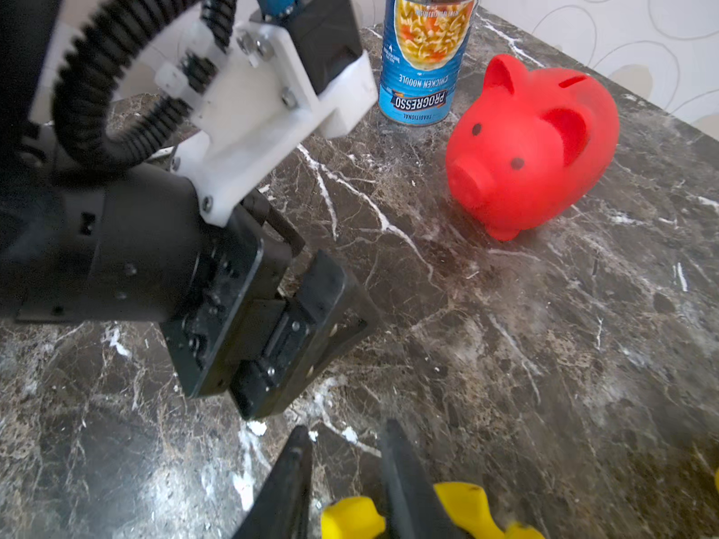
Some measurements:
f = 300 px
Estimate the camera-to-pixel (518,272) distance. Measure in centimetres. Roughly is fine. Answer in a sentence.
Pixel (518,272) is at a depth of 25 centimetres.
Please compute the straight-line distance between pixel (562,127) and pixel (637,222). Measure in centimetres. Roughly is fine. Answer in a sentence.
The distance separating pixel (562,127) and pixel (637,222) is roughly 17 centimetres.
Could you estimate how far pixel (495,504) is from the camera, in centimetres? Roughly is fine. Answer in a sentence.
Pixel (495,504) sits 18 centimetres from the camera.
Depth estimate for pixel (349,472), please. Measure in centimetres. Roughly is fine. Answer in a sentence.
From where the picture was taken, pixel (349,472) is about 18 centimetres away.
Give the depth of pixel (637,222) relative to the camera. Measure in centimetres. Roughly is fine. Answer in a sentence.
Looking through the camera, pixel (637,222) is about 28 centimetres away.
